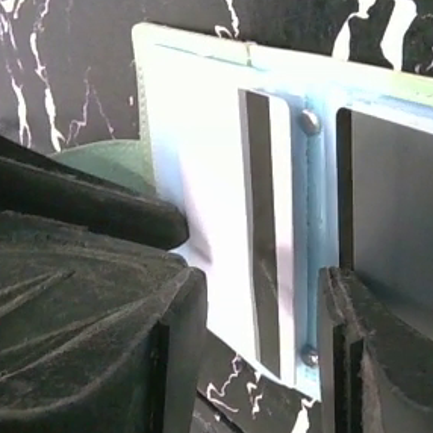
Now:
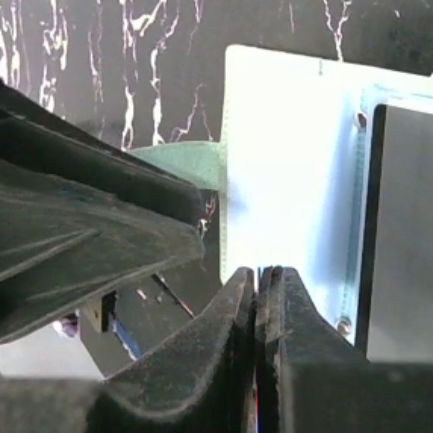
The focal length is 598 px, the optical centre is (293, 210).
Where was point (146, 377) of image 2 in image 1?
on the gripper
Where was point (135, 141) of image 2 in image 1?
[34, 140]
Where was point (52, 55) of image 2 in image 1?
out of view
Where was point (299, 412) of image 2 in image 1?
on the gripper
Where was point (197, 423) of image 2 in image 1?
on the gripper
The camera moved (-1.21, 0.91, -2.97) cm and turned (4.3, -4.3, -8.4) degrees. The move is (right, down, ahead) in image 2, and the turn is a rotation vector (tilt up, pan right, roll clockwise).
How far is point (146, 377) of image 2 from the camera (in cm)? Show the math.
Match in image 1: it moves with the camera, so can't triangulate
Depth ≈ 7.7 cm
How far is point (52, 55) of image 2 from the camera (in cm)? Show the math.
Match in image 1: out of view, so can't triangulate
Depth ≈ 41.2 cm
